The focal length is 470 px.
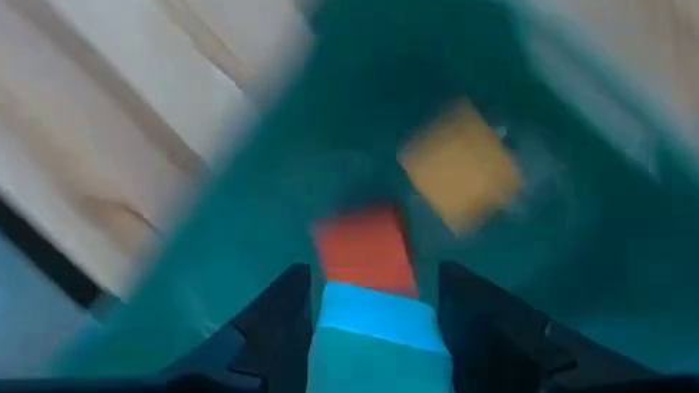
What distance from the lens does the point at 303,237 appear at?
211 millimetres

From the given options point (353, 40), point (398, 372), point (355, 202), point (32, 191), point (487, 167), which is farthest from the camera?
point (32, 191)

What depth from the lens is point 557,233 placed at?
193mm

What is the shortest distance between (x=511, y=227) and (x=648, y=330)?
2.58 inches

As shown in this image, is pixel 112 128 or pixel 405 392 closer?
pixel 405 392

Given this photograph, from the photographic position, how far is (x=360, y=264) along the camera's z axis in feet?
0.575

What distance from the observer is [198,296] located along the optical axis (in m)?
0.227

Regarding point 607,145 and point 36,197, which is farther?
point 36,197

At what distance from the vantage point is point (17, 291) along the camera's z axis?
0.247 m

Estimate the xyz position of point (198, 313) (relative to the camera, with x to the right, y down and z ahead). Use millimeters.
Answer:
(-76, 59, 231)

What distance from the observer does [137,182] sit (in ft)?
0.699

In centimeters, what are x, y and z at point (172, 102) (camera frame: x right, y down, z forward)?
(-7.5, -4.0, 19.7)

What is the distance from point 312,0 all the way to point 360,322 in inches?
5.11

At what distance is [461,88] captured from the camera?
0.588ft

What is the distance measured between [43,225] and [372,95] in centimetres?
17.8

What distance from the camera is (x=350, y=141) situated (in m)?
0.192

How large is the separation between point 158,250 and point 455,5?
0.170 metres

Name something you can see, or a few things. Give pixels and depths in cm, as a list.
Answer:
- teal block (378,375): 8.8 cm
- red block (363,247): 17.4 cm
